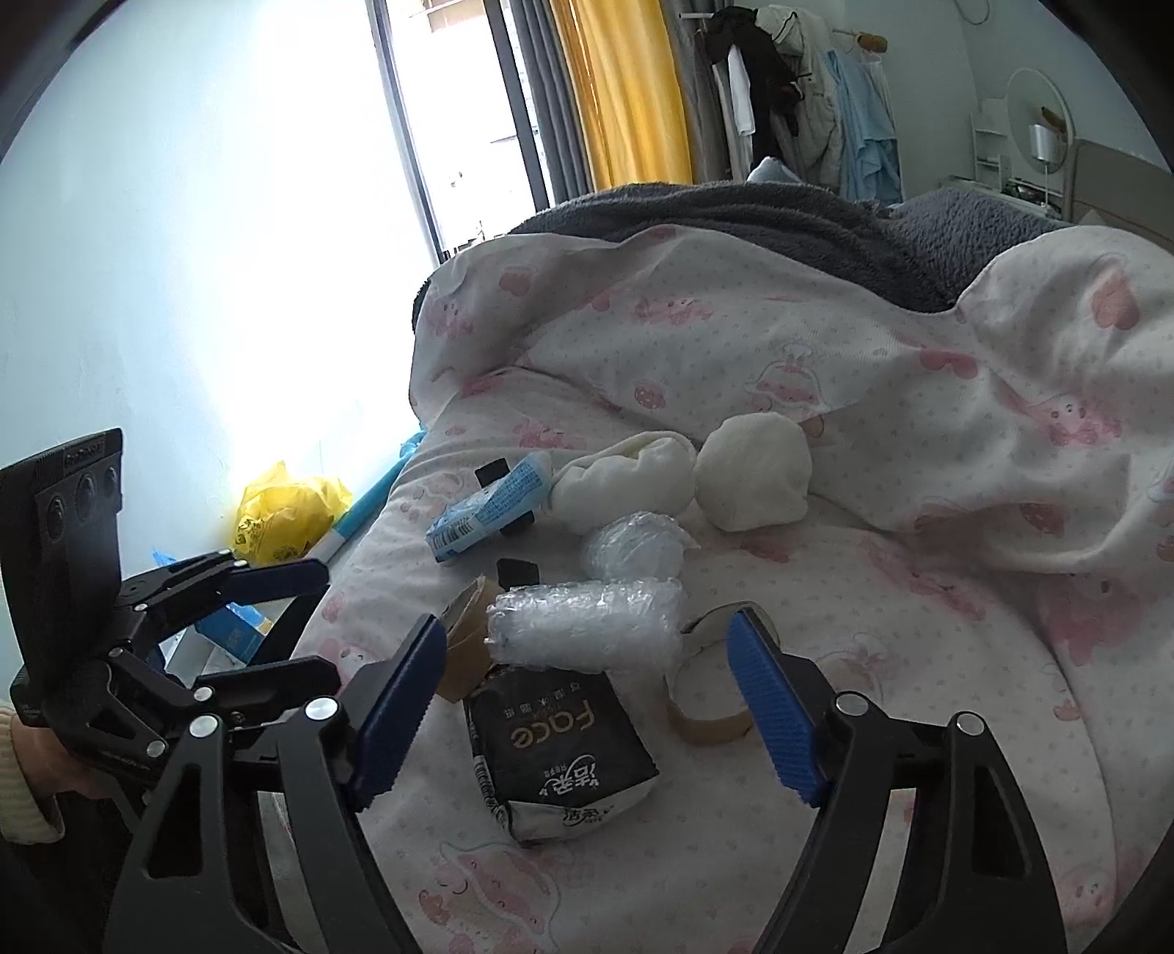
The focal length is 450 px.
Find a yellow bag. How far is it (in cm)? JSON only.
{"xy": [290, 518], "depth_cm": 92.1}
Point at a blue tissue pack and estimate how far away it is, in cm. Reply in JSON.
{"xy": [489, 518], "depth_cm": 21.1}
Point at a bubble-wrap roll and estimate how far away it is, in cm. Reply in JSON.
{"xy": [588, 624], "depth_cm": 14.1}
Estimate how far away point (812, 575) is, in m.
0.20
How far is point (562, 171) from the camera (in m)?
1.54
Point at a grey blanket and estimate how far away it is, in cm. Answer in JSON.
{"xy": [734, 213], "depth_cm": 32.7}
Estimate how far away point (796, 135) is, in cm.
124.8
